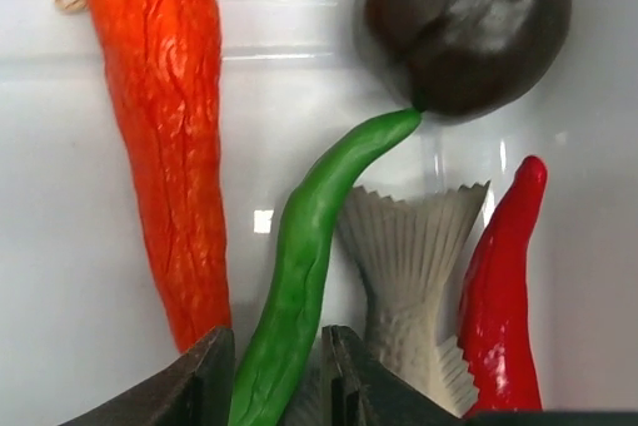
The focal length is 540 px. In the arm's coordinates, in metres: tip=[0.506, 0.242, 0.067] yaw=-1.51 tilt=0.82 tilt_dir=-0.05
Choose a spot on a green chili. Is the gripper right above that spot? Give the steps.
Green chili: at (284, 333)
Going straight down, the gripper lands at: (268, 321)
Error right in the image ≈ 0.006 m
Error up in the image ≈ -0.004 m
Image right, in the arm's axes = (cos(yaw), sin(yaw)) = (cos(-1.51), sin(-1.51)) = (0.061, -0.998)
Image up, in the arm's axes = (-sin(yaw), cos(yaw)) = (0.998, 0.061)
Move = error right × image right + error up × image up = 0.006 × (0.061, -0.998) + (-0.004) × (0.998, 0.061) = (-0.004, -0.006) m
Target = tip + move = (0.506, 0.242) + (-0.004, -0.006) = (0.502, 0.236) m
Distance to move = √((-0.004)² + (-0.006)²) = 0.007 m
Lined up (within 0.02 m)? 0.007 < 0.02, so yes
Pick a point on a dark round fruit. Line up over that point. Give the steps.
Dark round fruit: at (462, 29)
Going straight down, the gripper lands at: (268, 321)
Error right in the image ≈ 0.050 m
Error up in the image ≈ 0.083 m
Image right, in the arm's axes = (cos(yaw), sin(yaw)) = (cos(-1.51), sin(-1.51)) = (0.061, -0.998)
Image up, in the arm's axes = (-sin(yaw), cos(yaw)) = (0.998, 0.061)
Move = error right × image right + error up × image up = 0.050 × (0.061, -0.998) + 0.083 × (0.998, 0.061) = (0.086, -0.045) m
Target = tip + move = (0.506, 0.242) + (0.086, -0.045) = (0.592, 0.197) m
Distance to move = √(0.086² + (-0.045)²) = 0.097 m
Lined up before moving (within 0.02 m)? 0.097 ≥ 0.02, so no
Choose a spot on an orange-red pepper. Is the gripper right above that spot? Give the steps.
Orange-red pepper: at (151, 4)
Going straight down, the gripper lands at: (268, 321)
Error right in the image ≈ -0.033 m
Error up in the image ≈ 0.089 m
Image right, in the arm's axes = (cos(yaw), sin(yaw)) = (cos(-1.51), sin(-1.51)) = (0.061, -0.998)
Image up, in the arm's axes = (-sin(yaw), cos(yaw)) = (0.998, 0.061)
Move = error right × image right + error up × image up = -0.033 × (0.061, -0.998) + 0.089 × (0.998, 0.061) = (0.087, 0.038) m
Target = tip + move = (0.506, 0.242) + (0.087, 0.038) = (0.593, 0.280) m
Distance to move = √(0.087² + 0.038²) = 0.095 m
Lined up (within 0.02 m)? 0.095 ≥ 0.02, so no
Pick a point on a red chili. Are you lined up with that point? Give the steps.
Red chili: at (494, 323)
Going straight down, the gripper lands at: (268, 321)
Error right in the image ≈ 0.076 m
Error up in the image ≈ -0.002 m
Image right, in the arm's axes = (cos(yaw), sin(yaw)) = (cos(-1.51), sin(-1.51)) = (0.061, -0.998)
Image up, in the arm's axes = (-sin(yaw), cos(yaw)) = (0.998, 0.061)
Move = error right × image right + error up × image up = 0.076 × (0.061, -0.998) + (-0.002) × (0.998, 0.061) = (0.003, -0.076) m
Target = tip + move = (0.506, 0.242) + (0.003, -0.076) = (0.509, 0.166) m
Distance to move = √(0.003² + (-0.076)²) = 0.076 m
Lined up (within 0.02 m)? 0.076 ≥ 0.02, so no
